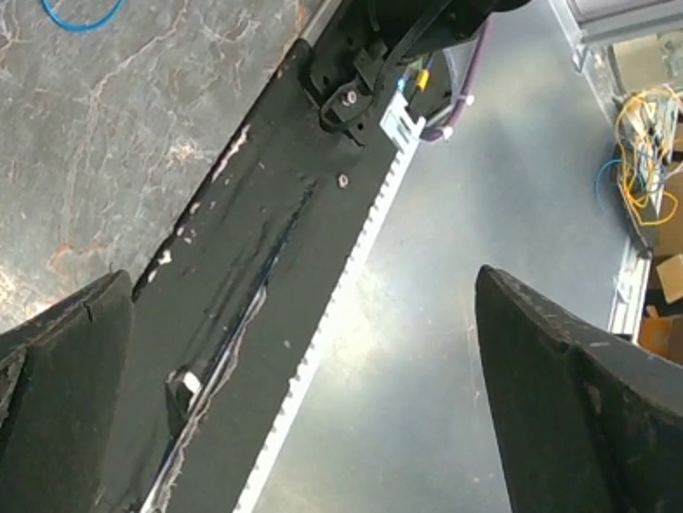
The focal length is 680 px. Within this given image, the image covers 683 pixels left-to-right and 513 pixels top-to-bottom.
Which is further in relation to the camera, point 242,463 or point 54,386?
point 242,463

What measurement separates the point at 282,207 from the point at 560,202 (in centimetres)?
38.9

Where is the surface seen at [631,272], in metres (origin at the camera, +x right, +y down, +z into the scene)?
(0.348, 0.018, 0.835)

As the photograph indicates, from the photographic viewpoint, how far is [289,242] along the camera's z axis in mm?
405

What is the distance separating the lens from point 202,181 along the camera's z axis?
360 mm

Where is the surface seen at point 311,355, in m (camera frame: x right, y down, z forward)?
(-0.018, 0.059, 0.416)

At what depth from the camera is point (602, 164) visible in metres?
0.783

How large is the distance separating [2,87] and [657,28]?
2.220ft

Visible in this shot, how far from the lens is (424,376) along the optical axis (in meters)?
0.502

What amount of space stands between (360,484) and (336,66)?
0.266 m

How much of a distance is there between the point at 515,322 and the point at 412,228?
14.88 inches

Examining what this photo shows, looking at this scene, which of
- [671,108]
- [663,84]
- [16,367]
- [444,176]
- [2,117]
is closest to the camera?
[16,367]

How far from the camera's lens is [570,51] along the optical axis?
29.08 inches

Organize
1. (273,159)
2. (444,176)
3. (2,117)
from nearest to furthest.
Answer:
(2,117) → (273,159) → (444,176)

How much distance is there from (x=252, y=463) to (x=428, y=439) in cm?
16.7

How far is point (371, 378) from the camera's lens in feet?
1.501

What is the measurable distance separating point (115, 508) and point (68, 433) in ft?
0.755

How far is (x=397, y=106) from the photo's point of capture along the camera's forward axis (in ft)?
1.616

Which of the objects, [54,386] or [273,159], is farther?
[273,159]

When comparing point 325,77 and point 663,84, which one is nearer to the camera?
point 325,77

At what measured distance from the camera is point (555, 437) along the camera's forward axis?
0.348ft

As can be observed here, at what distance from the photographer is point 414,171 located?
0.506 meters

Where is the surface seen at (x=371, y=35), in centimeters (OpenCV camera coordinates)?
(2.0, -15.0, 45.4)
